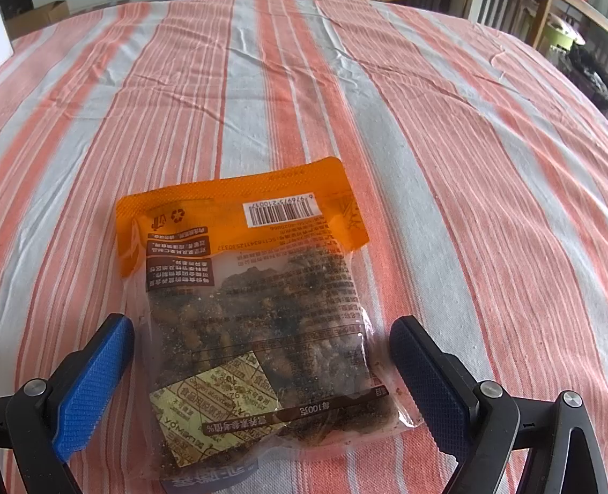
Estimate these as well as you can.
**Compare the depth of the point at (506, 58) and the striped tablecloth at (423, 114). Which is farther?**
the point at (506, 58)

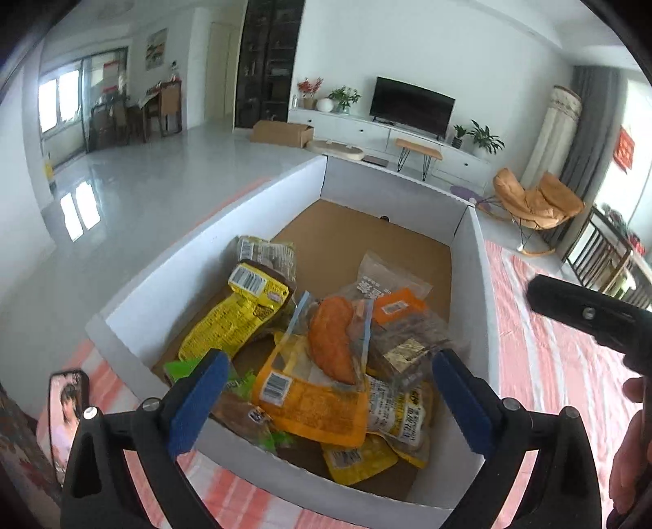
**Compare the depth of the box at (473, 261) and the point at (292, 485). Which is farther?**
the box at (473, 261)

